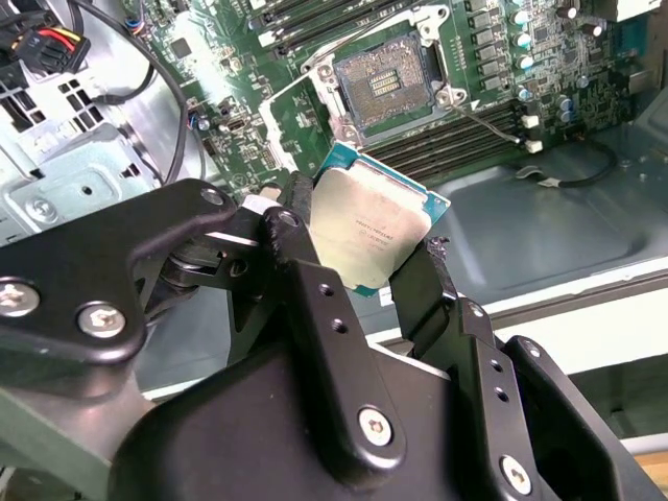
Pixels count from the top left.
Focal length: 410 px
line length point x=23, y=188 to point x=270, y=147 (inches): 6
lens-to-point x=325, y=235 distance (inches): 6
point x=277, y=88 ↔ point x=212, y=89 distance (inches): 2
